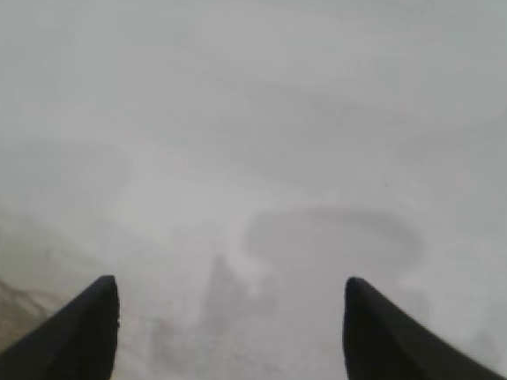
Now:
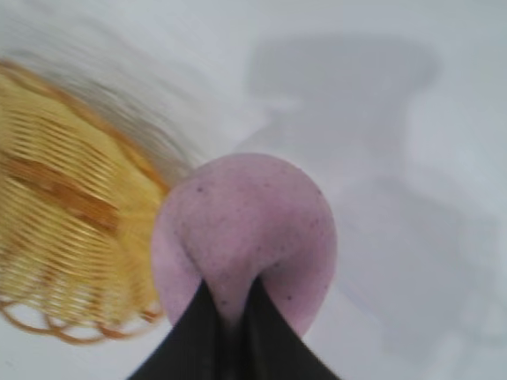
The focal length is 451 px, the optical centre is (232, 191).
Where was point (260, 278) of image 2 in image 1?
moved
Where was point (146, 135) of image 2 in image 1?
hidden
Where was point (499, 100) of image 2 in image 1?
[371, 232]
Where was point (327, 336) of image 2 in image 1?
out of view
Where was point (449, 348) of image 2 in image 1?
out of view
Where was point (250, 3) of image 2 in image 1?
[147, 187]
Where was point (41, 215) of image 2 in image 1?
out of view
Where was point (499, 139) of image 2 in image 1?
[382, 267]
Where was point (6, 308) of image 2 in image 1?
out of view
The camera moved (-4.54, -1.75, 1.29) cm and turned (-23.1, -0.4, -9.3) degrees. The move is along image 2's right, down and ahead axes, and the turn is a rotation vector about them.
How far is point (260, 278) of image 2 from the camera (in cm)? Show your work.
Same point in image 1: it moved, so can't triangulate
Depth ≈ 11.2 cm
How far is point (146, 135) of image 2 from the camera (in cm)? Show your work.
Same point in image 1: hidden, so can't triangulate
Depth ≈ 23.6 cm
